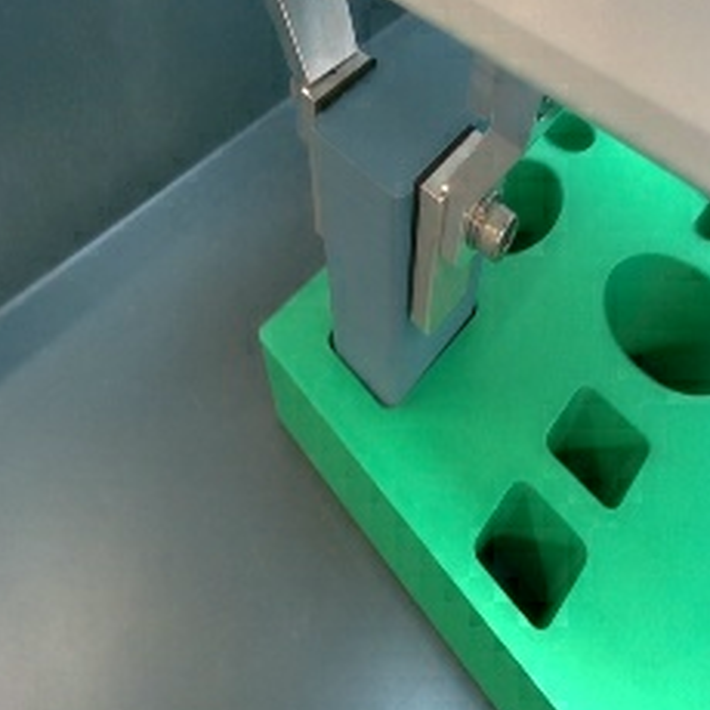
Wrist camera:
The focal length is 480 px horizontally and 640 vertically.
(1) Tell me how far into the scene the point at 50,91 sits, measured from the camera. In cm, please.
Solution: 23.9 cm
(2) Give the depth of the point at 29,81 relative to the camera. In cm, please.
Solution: 23.1 cm
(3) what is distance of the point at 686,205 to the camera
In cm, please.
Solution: 20.5 cm
